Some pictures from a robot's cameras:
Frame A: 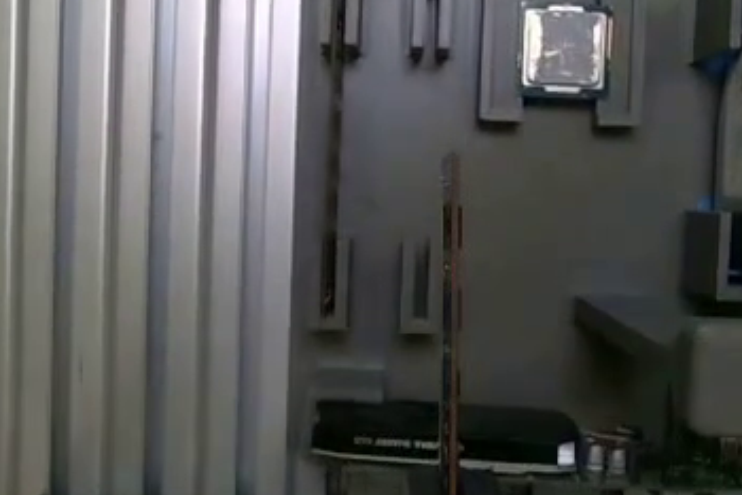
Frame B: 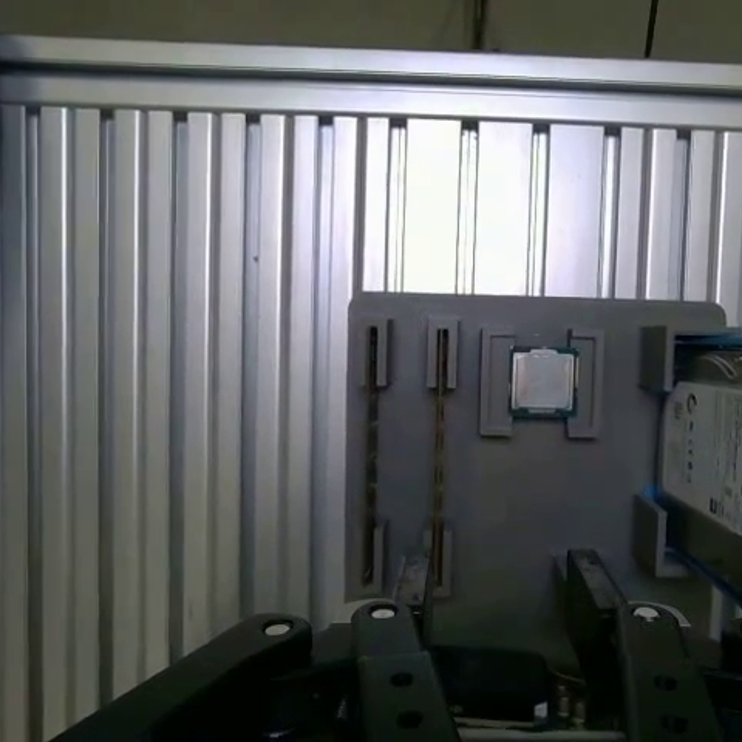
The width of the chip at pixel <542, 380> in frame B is 3 centimeters.
